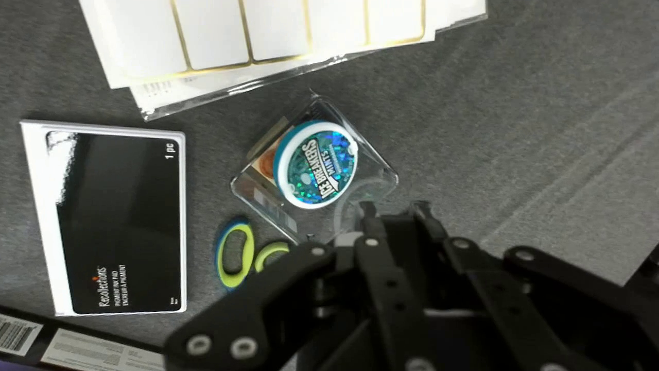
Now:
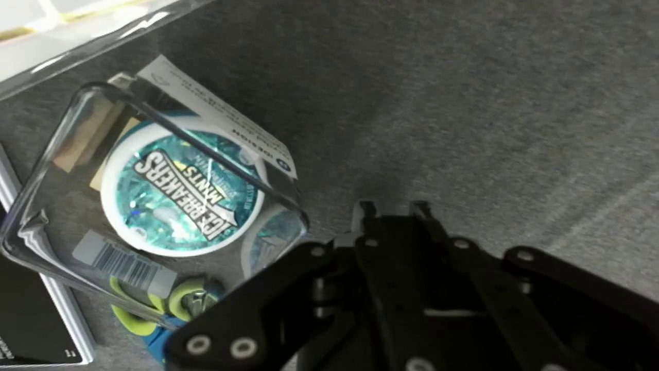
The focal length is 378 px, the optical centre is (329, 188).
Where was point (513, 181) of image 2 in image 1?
[477, 182]
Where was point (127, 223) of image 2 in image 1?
[288, 181]
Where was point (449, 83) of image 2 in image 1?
[447, 121]
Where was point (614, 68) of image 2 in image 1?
[528, 119]
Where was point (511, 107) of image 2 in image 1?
[478, 137]
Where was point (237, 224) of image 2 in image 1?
[338, 190]
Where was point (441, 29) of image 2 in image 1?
[445, 91]
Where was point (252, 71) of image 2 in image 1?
[344, 105]
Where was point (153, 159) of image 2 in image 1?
[311, 143]
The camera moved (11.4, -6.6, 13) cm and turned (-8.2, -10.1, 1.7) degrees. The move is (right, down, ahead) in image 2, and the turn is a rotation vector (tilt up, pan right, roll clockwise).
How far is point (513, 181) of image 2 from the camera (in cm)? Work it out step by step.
Match in image 1: (477, 182)
Lens distortion: small
Without the rotation = (477, 182) rotated by (8.2, 10.1, -1.7) degrees = (562, 118)
Parallax in y = 118 - 181 = -63 px
Pixels from centre = 118 - 188 = -70 px
Depth = (focal length * move down - pixels from centre * move ahead) / parallax = (378 * (-6.6) - (-70) * 13) / (-63) = (-2494.8 - (-910)) / (-63) = -1584.8 / (-63) = 25.2 cm
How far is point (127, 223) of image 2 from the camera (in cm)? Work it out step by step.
Match in image 1: (288, 181)
Lens distortion: small
Without the rotation = (288, 181) rotated by (8.2, 10.1, -1.7) degrees = (354, 127)
Parallax in x = 354 - 127 = 227 px
Pixels from centre = 354 - 329 = 25 px
Depth = (focal length * move right - pixels from centre * move ahead) / parallax = (378 * 11.4 - 25 * 13) / 227 = (4309.2 - 325) / 227 = 3984.2 / 227 = 17.6 cm
